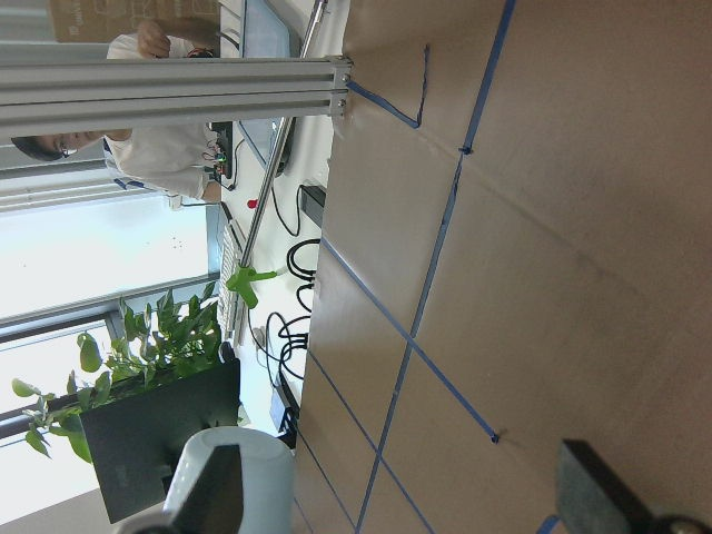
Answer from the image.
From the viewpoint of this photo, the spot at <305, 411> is 101.3 centimetres away.
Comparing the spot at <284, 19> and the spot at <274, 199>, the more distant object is the spot at <274, 199>.
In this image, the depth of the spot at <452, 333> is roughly 56.0 centimetres.
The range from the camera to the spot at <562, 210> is 40.9 centimetres.
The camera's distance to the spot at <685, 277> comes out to 33.8 centimetres.
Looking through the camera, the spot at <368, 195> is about 64.5 centimetres away.
